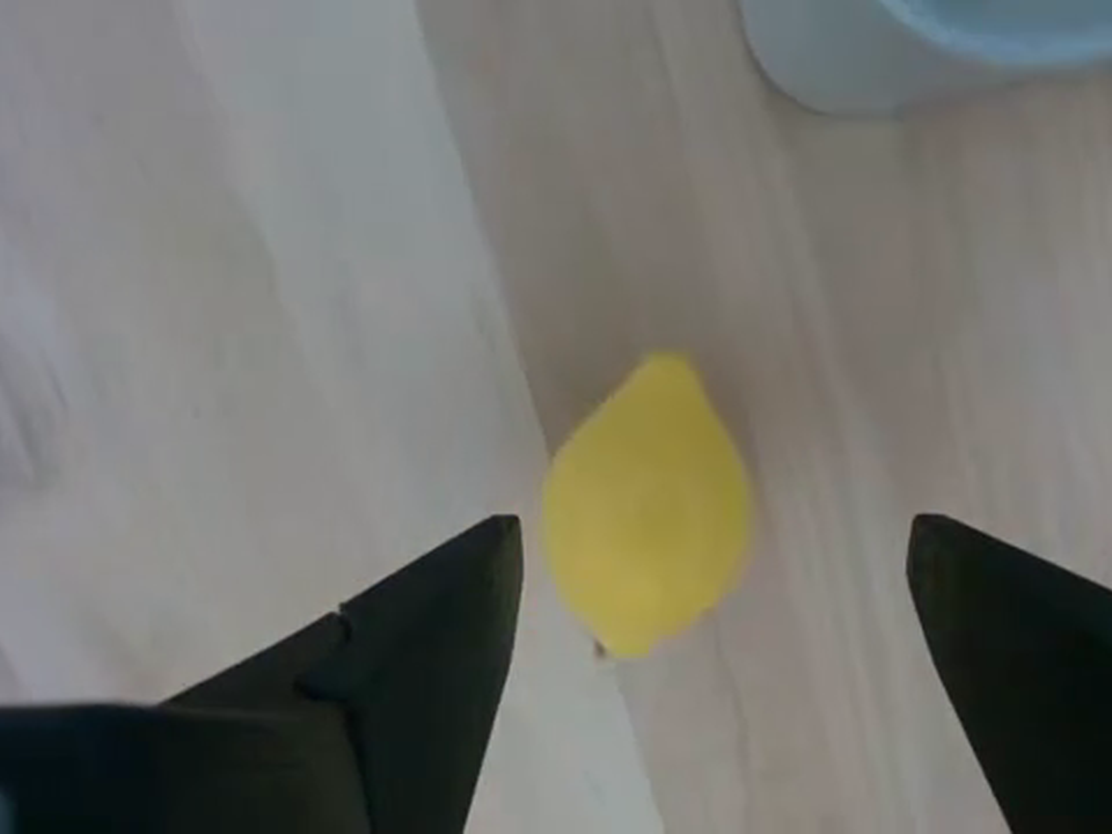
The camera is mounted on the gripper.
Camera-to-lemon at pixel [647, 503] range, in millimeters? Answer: ~138 millimetres
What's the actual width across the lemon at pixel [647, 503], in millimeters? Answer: ~43 millimetres
